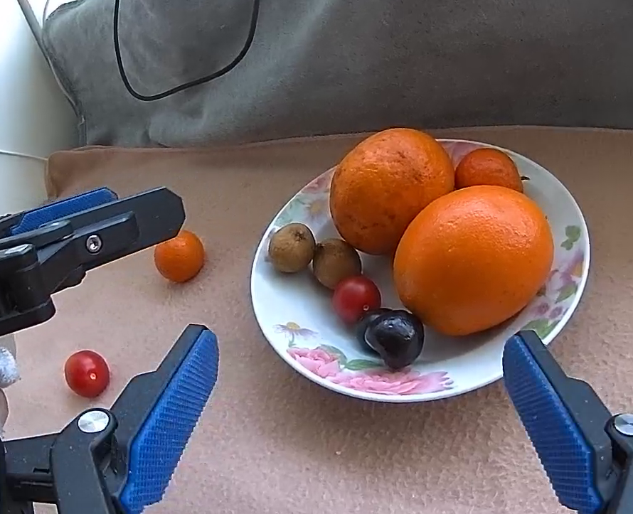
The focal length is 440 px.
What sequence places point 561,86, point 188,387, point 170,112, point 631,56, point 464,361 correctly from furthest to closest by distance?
point 170,112
point 561,86
point 631,56
point 464,361
point 188,387

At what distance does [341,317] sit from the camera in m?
0.226

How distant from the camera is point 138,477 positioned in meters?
0.069

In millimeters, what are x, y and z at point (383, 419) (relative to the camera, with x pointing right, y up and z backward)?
(29, -76, -193)

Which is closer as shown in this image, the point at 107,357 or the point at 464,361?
the point at 464,361

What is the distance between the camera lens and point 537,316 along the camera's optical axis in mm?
175

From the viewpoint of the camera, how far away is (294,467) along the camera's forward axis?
189 millimetres

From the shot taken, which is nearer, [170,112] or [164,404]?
[164,404]

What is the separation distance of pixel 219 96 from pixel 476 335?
28.3 cm

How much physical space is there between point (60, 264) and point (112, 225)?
0.024 meters

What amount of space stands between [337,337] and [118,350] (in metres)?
0.164

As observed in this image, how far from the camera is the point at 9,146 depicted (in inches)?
16.55

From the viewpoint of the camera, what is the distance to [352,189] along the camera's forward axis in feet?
0.699

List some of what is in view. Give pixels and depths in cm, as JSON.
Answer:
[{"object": "fruit-filled floral plate", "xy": [404, 384], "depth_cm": 17.5}, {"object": "small tangerine", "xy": [178, 257], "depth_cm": 29.2}]

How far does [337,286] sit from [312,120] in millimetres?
151

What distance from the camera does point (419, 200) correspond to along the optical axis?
0.689ft

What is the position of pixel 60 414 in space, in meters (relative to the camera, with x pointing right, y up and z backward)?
(-0.178, -0.112, -0.251)

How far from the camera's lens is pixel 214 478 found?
0.195m
